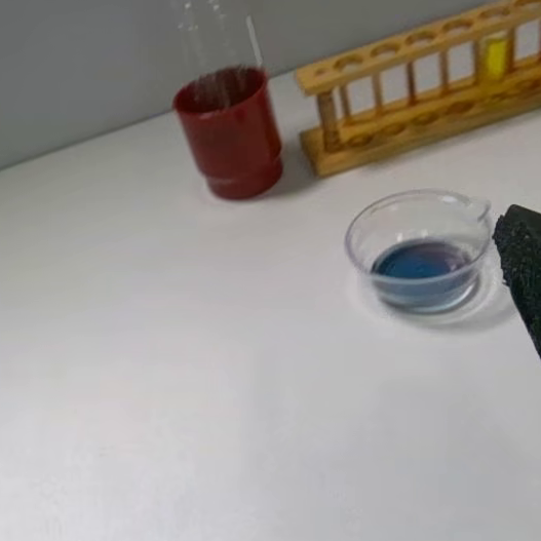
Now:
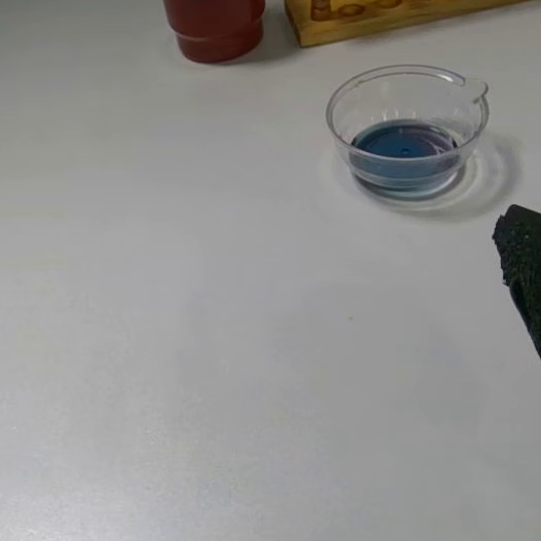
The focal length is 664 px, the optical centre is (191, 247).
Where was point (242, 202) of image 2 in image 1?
[278, 329]
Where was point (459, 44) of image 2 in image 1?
[462, 161]
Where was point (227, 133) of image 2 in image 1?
[258, 265]
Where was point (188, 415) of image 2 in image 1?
[245, 539]
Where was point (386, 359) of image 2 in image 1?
[425, 471]
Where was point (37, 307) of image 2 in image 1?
[99, 444]
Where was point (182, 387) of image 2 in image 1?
[237, 512]
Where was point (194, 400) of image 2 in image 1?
[250, 525]
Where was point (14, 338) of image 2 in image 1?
[81, 476]
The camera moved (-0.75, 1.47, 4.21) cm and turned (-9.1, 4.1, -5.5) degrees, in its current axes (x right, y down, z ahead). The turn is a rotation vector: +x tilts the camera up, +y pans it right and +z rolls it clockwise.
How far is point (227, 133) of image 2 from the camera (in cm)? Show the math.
In image 1: (258, 265)
Lens distortion: small
Corrected for the turn = (258, 265) rotated by (9.1, -4.1, 5.5) degrees = (214, 163)
Parallax in y = 163 - 133 = 30 px
Pixels from centre = 163 - 247 = -84 px
Depth = (focal length * move down - pixels from centre * move ahead) / parallax = (664 * 1.47 - (-84) * 4.21) / 30 = (976.08 - (-353.64)) / 30 = 1329.72 / 30 = 44.3 cm
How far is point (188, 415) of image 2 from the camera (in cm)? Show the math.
In image 1: (245, 539)
Lens distortion: small
Corrected for the turn = (245, 539) rotated by (9.1, -4.1, 5.5) degrees = (174, 421)
Parallax in x = 174 - 188 = -14 px
Pixels from centre = 174 - 191 = -17 px
Depth = (focal length * move right - pixels from centre * move ahead) / parallax = (664 * (-0.75) - (-17) * 4.21) / (-14) = (-498 - (-71.57)) / (-14) = -426.43 / (-14) = 30.5 cm
